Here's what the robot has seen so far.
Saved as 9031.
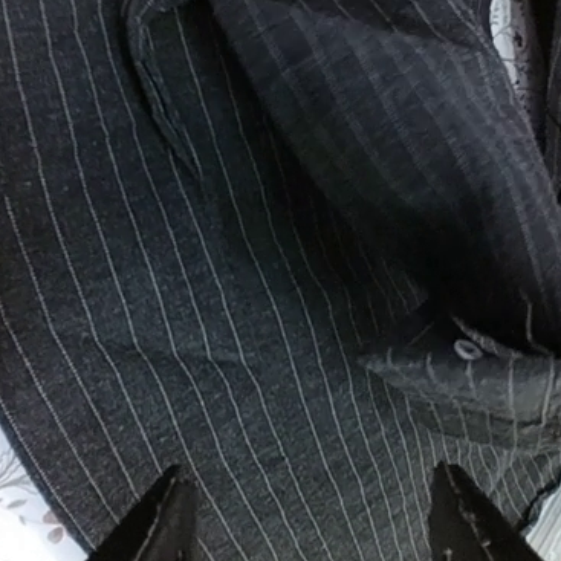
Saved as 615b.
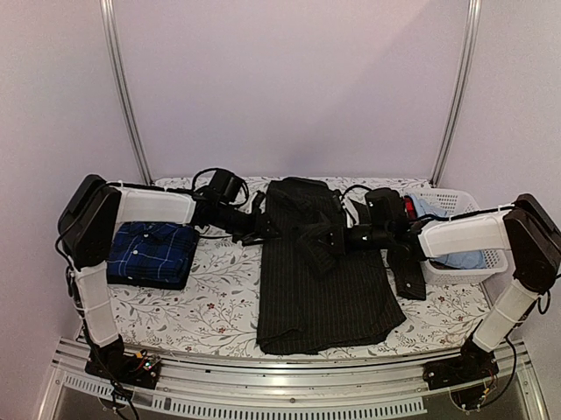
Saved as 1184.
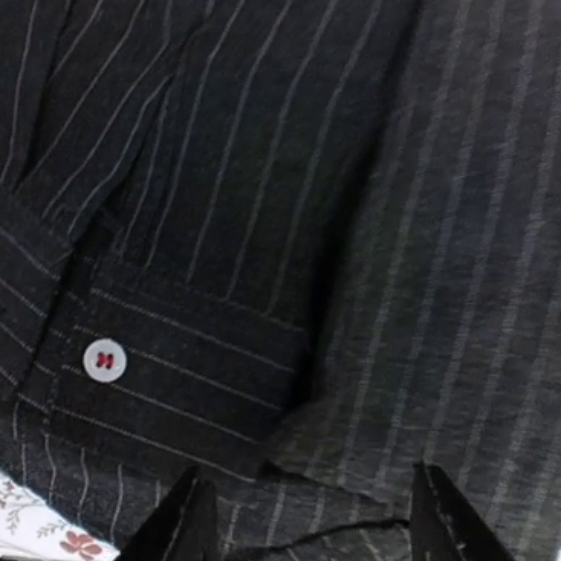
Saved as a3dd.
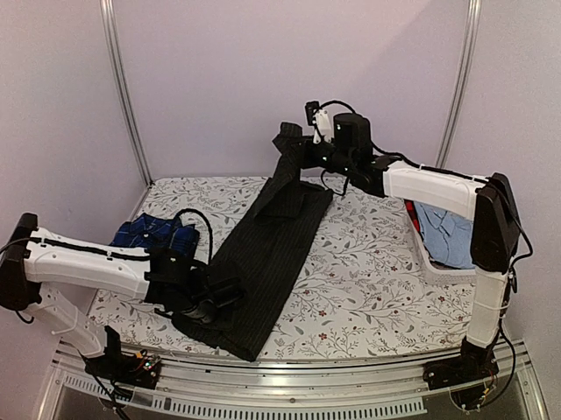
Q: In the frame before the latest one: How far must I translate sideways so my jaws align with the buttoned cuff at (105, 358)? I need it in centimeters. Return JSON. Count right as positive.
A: {"right_cm": -5.7}
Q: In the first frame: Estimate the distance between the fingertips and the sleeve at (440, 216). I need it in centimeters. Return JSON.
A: {"result_cm": 10.0}
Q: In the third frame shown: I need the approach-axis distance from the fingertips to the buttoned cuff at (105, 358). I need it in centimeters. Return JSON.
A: {"result_cm": 4.1}
